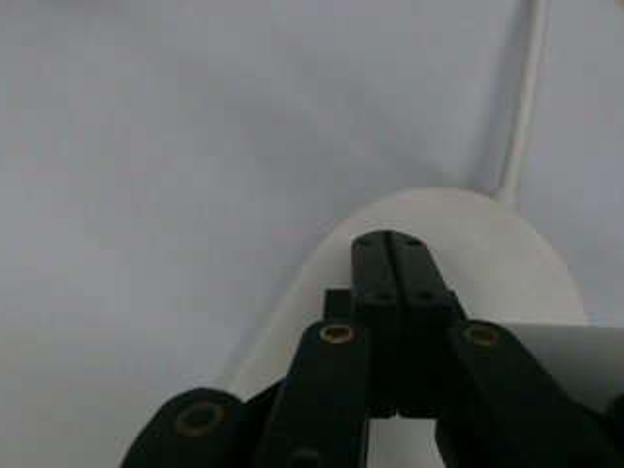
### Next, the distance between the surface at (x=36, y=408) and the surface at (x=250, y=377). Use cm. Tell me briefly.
Looks like 7.0cm.

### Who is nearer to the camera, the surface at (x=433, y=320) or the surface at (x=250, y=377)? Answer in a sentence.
That's the surface at (x=433, y=320).

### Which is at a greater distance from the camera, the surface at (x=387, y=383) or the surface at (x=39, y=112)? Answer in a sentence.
It's the surface at (x=39, y=112).

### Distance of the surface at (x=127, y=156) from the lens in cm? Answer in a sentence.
I'd estimate 13.9cm.

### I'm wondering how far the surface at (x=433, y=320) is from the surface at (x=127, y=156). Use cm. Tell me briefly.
Close to 11.1cm.

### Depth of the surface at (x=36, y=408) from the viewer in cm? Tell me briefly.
Somewhere near 12.3cm.

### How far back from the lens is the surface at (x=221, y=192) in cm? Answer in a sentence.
The camera is 14.3cm from the surface at (x=221, y=192).

